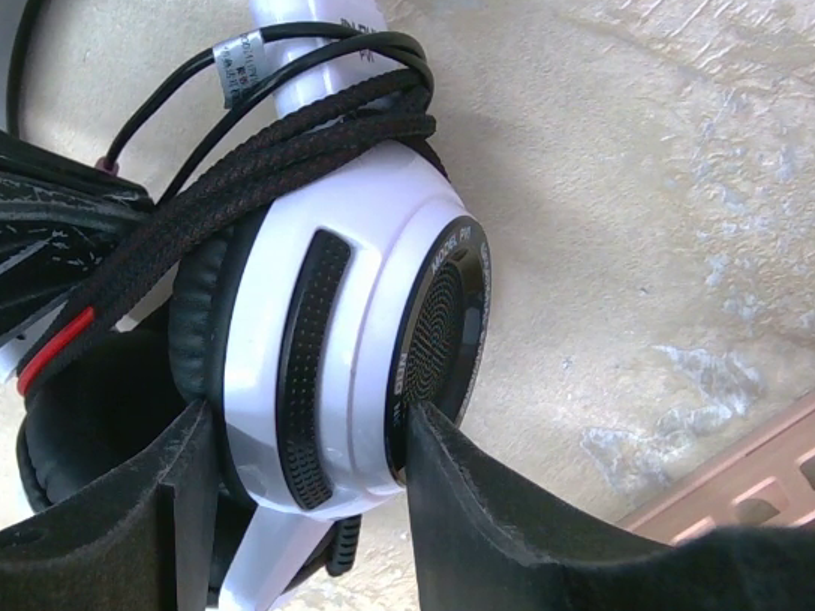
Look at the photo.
Would it be wrong to say the round padded earcup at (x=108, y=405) is in the left half of the picture? Answer: No
If the picture were rotated 90 degrees to the right, would the round padded earcup sit above or below the headphones? Answer: Above
